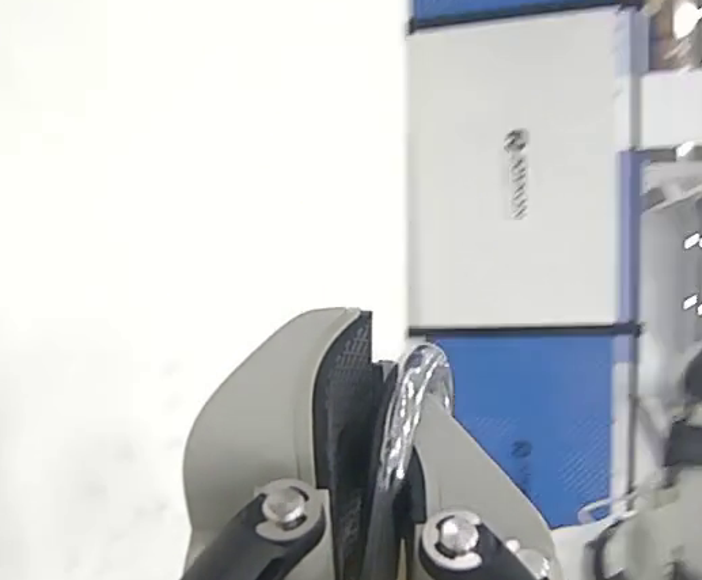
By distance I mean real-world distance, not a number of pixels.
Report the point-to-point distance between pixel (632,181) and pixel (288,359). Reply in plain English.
They're about 305 cm apart.
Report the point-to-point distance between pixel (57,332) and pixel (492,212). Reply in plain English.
They're about 295 cm apart.
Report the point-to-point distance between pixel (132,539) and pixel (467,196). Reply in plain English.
They're about 296 cm apart.
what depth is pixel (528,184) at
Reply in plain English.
Somewhere near 299 cm.
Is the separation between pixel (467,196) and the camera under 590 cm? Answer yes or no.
Yes.
